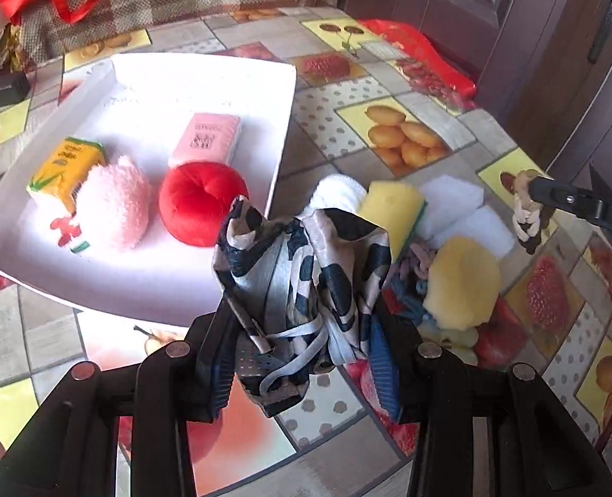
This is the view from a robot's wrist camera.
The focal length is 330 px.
1. Is the white tray at pixel (199, 78) nearer to the camera than the surface at (294, 184), or the other way round? Return JSON.
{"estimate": "surface at (294, 184)"}
2. What is the distance between the camera and the surface at (401, 13) (millimeters)? Return JSON.
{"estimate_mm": 696}
3. How much distance separates the camera from the surface at (173, 448) (millimeters)? Return JSON.
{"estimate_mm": 50}
4. how far is the surface at (104, 249) from the red plush at pixel (201, 205) in real life
Answer in millimeters. Return JSON.
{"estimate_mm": 84}
5. Compared to the black-and-white scarf at pixel (299, 269), how much farther from the lens is the red plush at pixel (201, 205) (millimeters)? Return JSON.
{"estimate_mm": 109}
6. How far is it from the black-and-white scarf at pixel (299, 269) over to the white tray at pixel (199, 78) (millimeters)? Return JSON.
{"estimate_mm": 343}
7. what is distance of the surface at (104, 249) to the camera
Answer in millimeters. Return JSON.
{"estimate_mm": 206}
